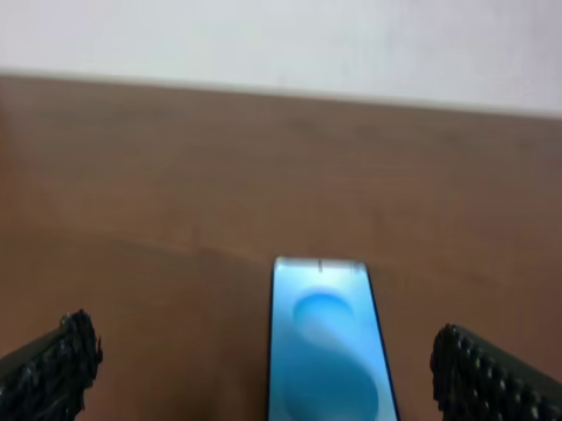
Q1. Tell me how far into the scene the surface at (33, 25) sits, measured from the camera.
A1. 555 mm or so.

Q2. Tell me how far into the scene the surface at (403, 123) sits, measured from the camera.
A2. 512 mm or so.

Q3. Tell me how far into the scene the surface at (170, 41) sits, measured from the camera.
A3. 553 mm or so.

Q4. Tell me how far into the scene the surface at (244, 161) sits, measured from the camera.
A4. 419 mm or so.

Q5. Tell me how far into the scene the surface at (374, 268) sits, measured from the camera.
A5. 307 mm or so.

